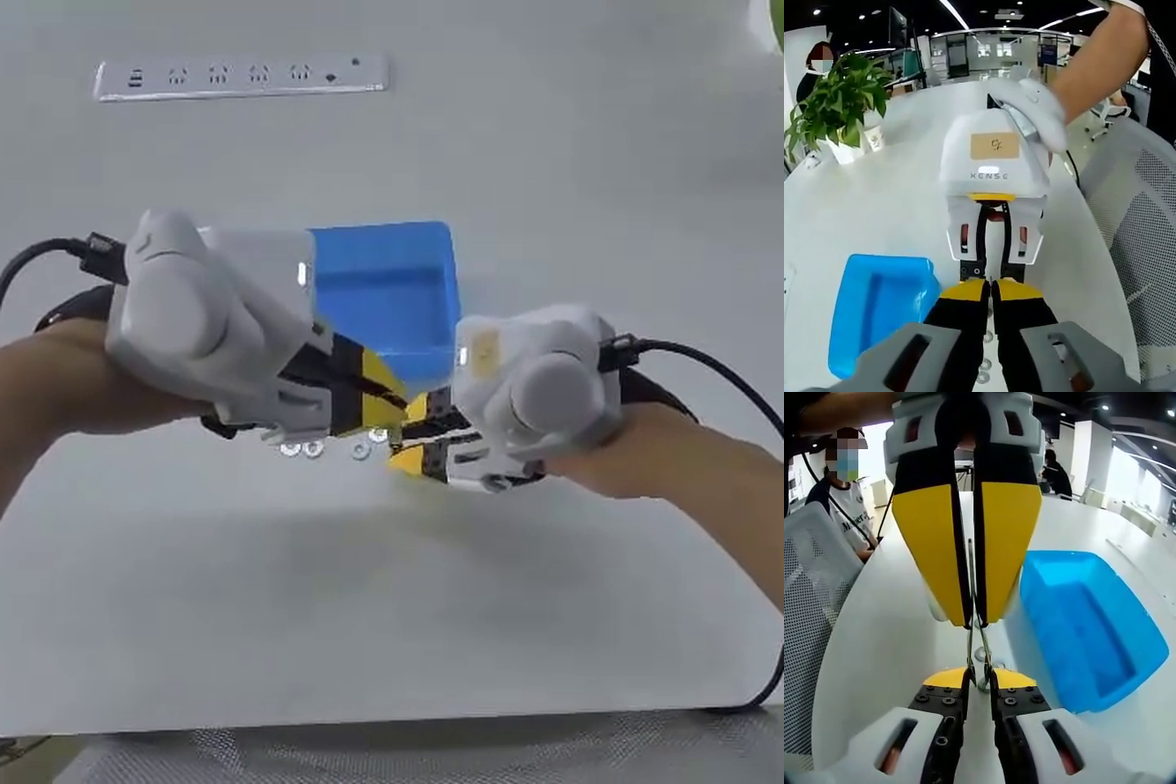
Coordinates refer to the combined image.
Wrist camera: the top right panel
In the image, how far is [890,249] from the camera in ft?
0.841

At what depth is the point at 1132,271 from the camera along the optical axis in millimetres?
189

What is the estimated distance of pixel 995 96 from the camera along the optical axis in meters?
0.102

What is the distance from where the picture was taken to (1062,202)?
0.973 feet

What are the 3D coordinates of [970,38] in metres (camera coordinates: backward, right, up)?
(-3.922, -0.350, 4.529)

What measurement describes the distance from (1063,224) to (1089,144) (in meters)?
2.062

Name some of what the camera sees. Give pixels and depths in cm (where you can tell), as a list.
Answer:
- container [875,311]: 18.0 cm
- potted plant [836,98]

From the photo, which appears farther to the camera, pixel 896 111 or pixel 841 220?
pixel 896 111

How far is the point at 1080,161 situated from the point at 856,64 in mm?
1854

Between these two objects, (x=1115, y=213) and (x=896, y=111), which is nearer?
(x=1115, y=213)

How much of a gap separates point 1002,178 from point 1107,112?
2130 millimetres

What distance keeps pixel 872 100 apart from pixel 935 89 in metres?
1.094

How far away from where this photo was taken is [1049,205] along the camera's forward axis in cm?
29.3

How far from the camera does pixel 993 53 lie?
4.240 metres

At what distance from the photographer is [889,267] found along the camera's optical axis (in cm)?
19.7

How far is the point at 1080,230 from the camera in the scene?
0.250 metres

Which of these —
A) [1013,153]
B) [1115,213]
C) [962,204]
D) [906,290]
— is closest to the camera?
[1013,153]

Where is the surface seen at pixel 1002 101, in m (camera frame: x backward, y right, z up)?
(-0.103, 0.013, 0.058)
